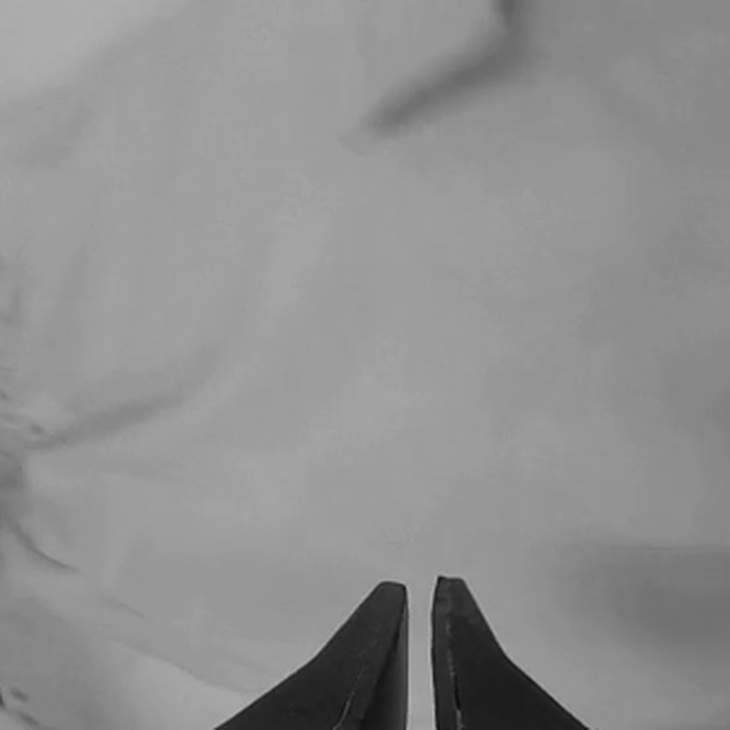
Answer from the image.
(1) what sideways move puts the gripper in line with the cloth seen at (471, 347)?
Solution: 0.5 in to the right
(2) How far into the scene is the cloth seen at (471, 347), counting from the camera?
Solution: 10.9 in
